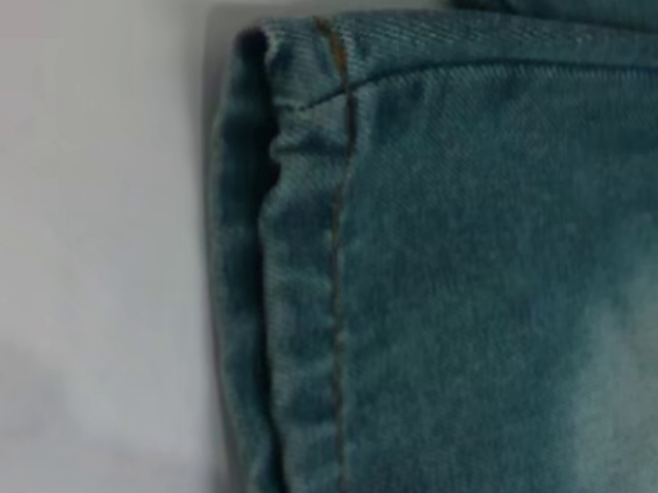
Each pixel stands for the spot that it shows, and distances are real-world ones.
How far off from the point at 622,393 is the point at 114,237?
140 mm

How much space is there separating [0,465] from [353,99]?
0.083m

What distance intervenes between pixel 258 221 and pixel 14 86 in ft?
0.147

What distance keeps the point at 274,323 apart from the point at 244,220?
0.72 inches

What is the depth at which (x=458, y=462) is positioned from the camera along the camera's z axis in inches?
8.43

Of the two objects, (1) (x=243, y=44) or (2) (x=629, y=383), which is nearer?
(1) (x=243, y=44)

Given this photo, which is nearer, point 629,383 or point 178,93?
point 178,93

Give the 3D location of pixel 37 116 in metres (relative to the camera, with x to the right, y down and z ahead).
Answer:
(-0.042, -0.019, 0.158)

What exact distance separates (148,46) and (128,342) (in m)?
0.047

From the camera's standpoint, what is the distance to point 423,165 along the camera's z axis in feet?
0.682

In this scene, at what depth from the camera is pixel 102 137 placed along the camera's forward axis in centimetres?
16.5

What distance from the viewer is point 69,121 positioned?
0.162 metres

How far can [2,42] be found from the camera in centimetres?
15.6

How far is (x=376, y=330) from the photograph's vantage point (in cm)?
19.9

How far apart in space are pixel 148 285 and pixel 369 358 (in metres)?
0.048

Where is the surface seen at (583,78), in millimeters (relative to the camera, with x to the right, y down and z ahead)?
(51, -34, 216)

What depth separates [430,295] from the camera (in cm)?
20.9

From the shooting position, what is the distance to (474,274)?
21.9cm

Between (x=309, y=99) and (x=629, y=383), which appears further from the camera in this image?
(x=629, y=383)

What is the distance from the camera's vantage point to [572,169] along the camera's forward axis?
243 millimetres

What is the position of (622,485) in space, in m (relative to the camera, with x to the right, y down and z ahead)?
(0.070, 0.057, 0.252)
